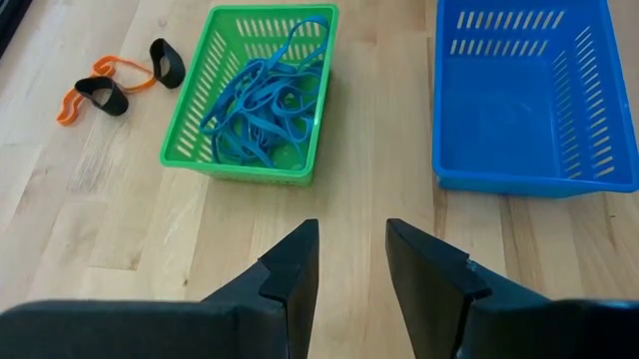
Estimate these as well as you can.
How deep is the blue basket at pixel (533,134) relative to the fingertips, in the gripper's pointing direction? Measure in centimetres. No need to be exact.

roughly 15 cm

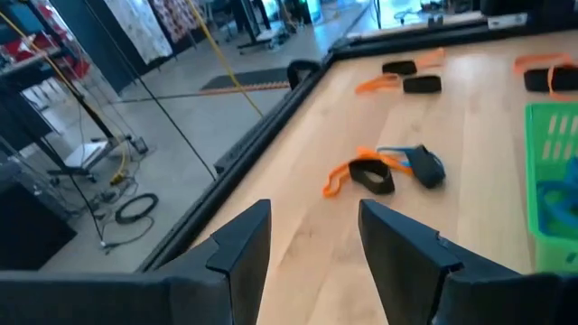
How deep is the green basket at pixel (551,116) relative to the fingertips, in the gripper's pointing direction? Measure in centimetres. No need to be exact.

roughly 15 cm

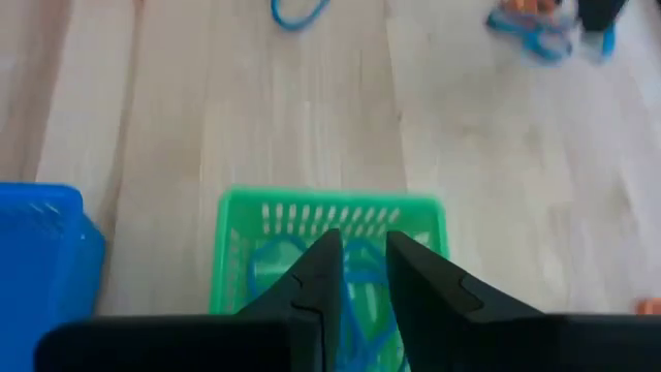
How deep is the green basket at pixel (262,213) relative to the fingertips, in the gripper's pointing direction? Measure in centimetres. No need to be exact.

roughly 6 cm

